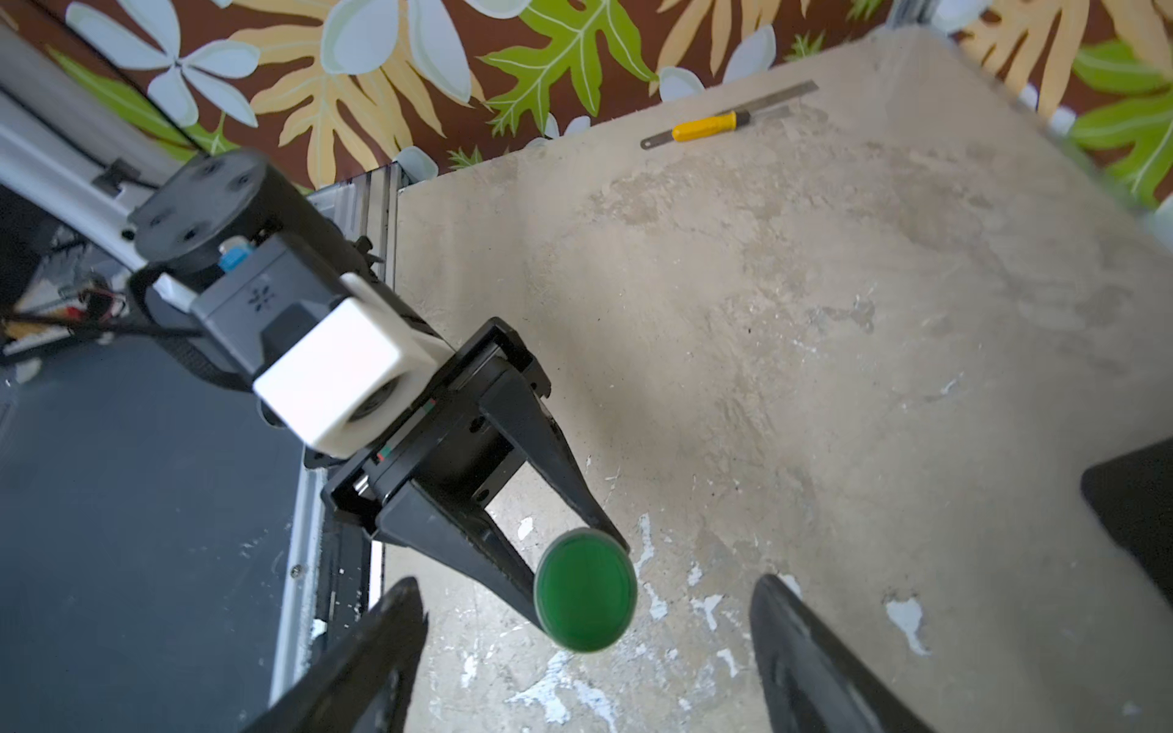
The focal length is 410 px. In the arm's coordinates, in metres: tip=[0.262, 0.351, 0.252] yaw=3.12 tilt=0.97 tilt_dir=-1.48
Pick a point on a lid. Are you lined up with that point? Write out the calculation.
Lid: pixel (585, 599)
Where the gripper would land if it went straight down: (605, 603)
Gap right in the picture ≈ -0.006 m
Gap up in the picture ≈ 0.001 m
Picture right, in the arm's axes = (cos(yaw), sin(yaw)) = (cos(3.12), sin(3.12)) = (-1.000, 0.022)
Picture up, in the arm's axes = (-sin(yaw), cos(yaw)) = (-0.022, -1.000)
Move = gap right × picture right + gap up × picture up = -0.006 × (-1.000, 0.022) + 0.001 × (-0.022, -1.000) = (0.006, -0.001) m
Goal = tip + move = (0.262, 0.351) + (0.006, -0.001) = (0.268, 0.350) m
Distance to move = √(0.006² + (-0.001)²) = 0.006 m
Lined up (within 0.02 m)? 0.006 < 0.02, so yes
